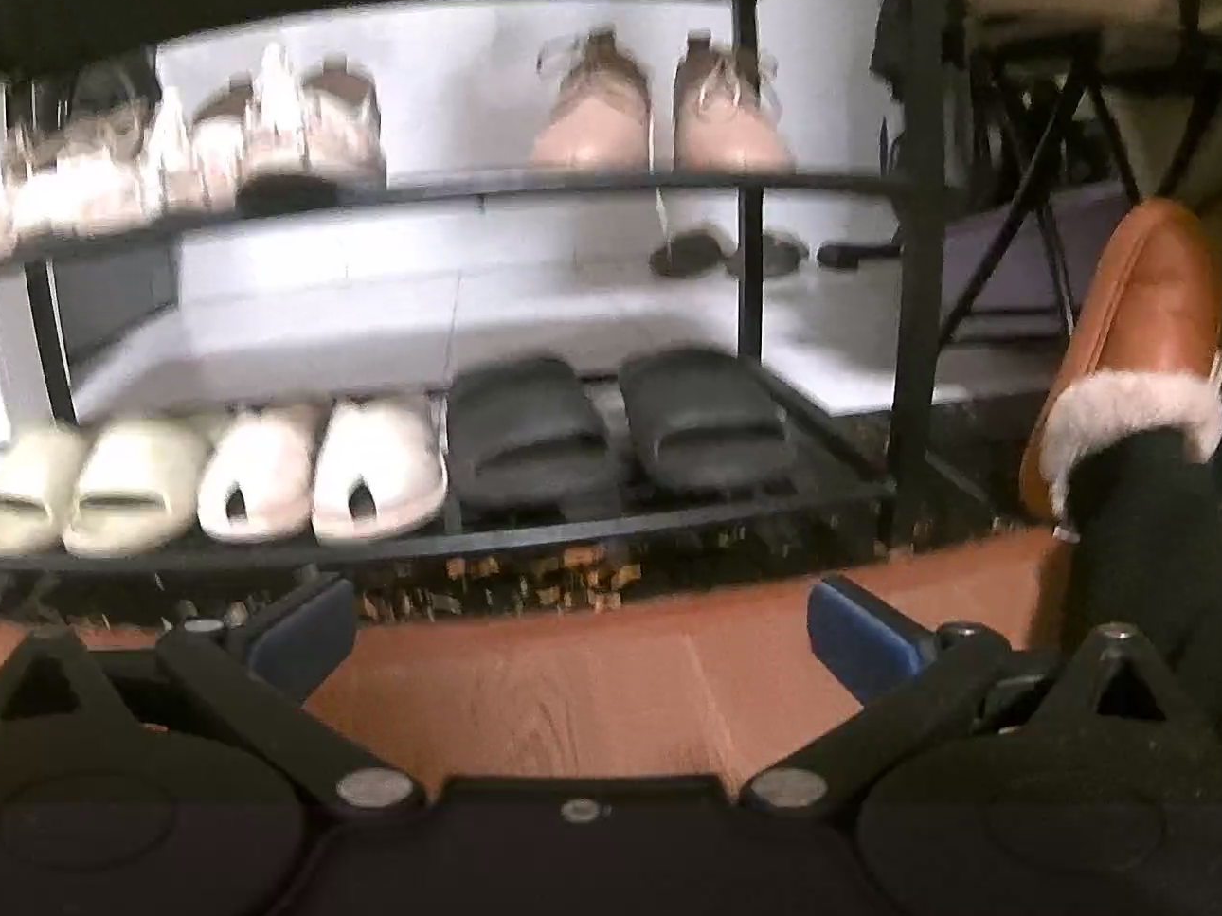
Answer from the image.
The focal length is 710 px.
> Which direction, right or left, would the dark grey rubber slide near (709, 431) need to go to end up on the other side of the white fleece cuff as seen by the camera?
right
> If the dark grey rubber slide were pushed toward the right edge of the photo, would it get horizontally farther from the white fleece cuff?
no
